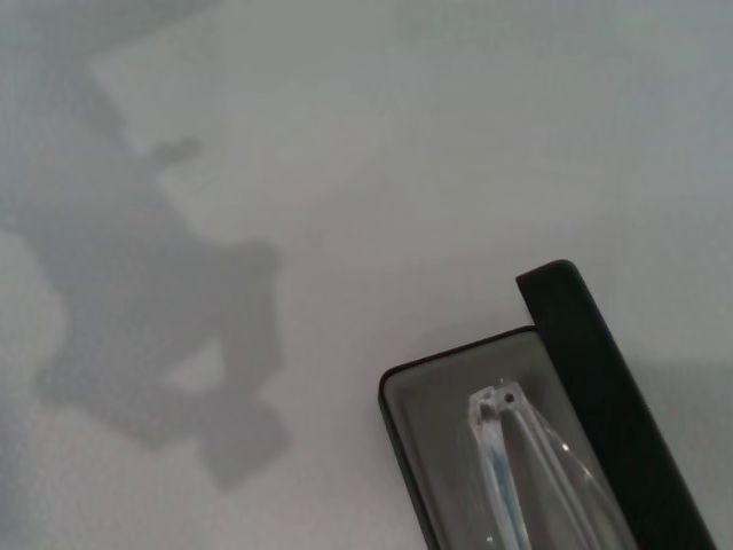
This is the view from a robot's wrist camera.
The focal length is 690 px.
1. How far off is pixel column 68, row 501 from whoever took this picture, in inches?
9.1in
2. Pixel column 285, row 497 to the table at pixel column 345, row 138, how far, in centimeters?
15.2cm
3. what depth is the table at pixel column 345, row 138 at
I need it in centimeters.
30.2cm
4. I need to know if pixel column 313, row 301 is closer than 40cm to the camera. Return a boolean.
True
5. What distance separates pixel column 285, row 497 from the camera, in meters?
0.236m
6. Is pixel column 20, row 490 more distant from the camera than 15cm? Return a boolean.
True
